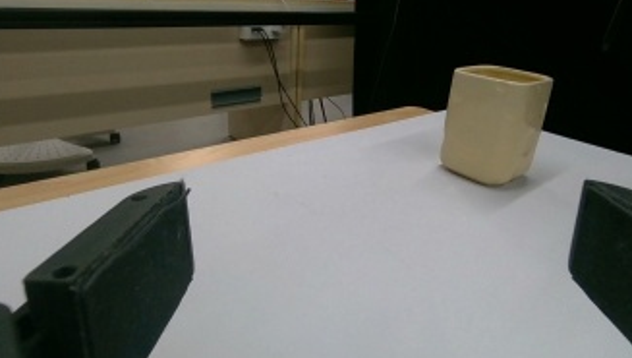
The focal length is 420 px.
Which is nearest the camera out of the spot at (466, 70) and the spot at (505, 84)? The spot at (505, 84)
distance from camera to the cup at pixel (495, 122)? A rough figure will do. 40 centimetres
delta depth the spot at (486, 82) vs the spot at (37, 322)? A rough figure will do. 33 centimetres
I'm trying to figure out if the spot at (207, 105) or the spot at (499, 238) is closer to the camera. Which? The spot at (499, 238)
